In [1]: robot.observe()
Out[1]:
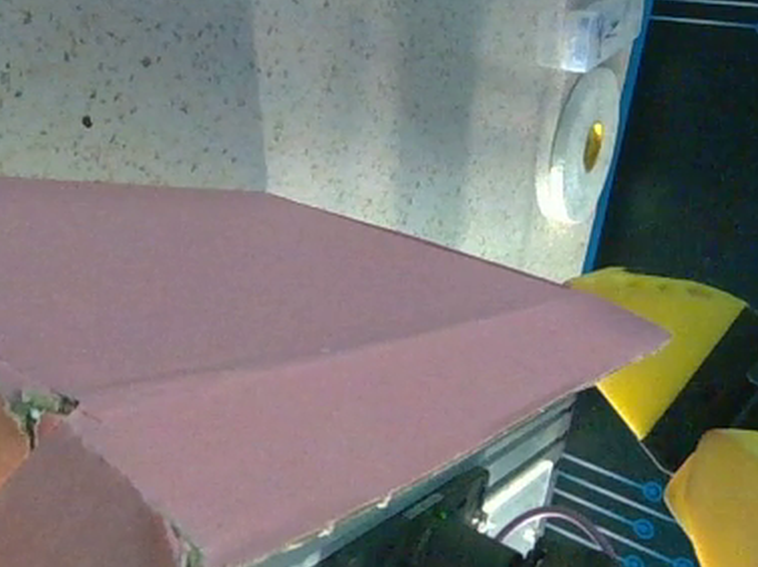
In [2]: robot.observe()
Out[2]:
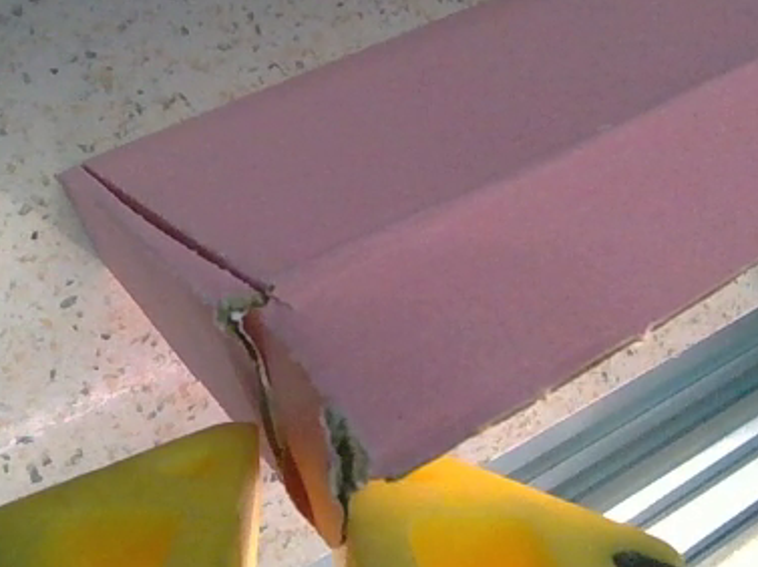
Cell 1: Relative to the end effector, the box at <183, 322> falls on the left.
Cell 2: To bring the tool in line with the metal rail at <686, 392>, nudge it right.
